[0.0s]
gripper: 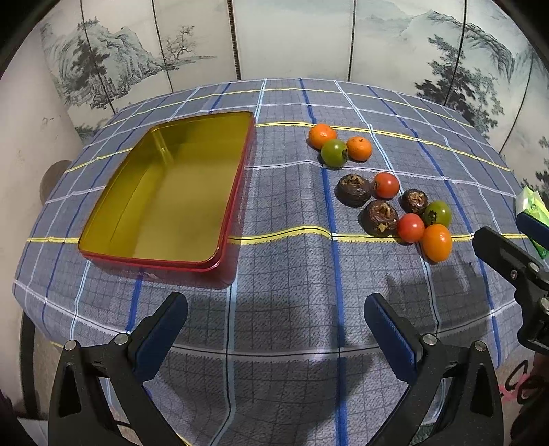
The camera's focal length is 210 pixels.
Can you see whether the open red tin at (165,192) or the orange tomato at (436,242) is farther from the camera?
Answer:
Of the open red tin at (165,192) and the orange tomato at (436,242), the one with the larger depth is the open red tin.
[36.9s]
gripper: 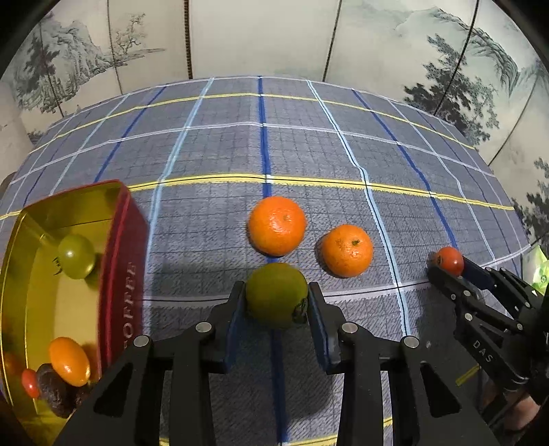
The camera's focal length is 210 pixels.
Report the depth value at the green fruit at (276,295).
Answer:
The green fruit at (276,295) lies at roughly 10.0 cm from the camera.
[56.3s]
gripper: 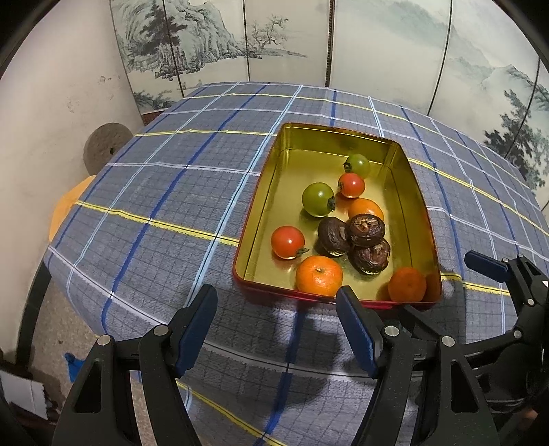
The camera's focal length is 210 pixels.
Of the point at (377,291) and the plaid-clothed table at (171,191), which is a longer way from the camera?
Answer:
Ranking the point at (377,291) and the plaid-clothed table at (171,191) by depth, the farther comes out as the plaid-clothed table at (171,191).
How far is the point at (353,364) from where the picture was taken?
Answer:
The point at (353,364) sits 14.7 cm from the camera.
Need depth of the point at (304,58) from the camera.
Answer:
The estimated depth of the point at (304,58) from the camera is 70.4 cm.
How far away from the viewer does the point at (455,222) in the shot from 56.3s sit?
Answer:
The point at (455,222) in the shot from 56.3s lies at roughly 22.9 cm from the camera.
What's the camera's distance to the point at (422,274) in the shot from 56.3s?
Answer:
The range from the camera to the point at (422,274) in the shot from 56.3s is 16.0 cm.
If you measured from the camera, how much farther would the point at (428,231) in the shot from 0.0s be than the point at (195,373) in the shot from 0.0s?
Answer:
The difference in camera distance, the point at (428,231) in the shot from 0.0s minus the point at (195,373) in the shot from 0.0s, is 3.8 cm.
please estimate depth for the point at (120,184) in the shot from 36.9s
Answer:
Measured from the camera, the point at (120,184) in the shot from 36.9s is 11.8 cm away.
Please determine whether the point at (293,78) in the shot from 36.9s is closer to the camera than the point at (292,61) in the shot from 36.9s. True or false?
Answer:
true
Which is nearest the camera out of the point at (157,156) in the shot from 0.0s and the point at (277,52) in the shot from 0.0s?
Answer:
Looking at the point at (157,156) in the shot from 0.0s and the point at (277,52) in the shot from 0.0s, what sits nearer the lens is the point at (157,156) in the shot from 0.0s.
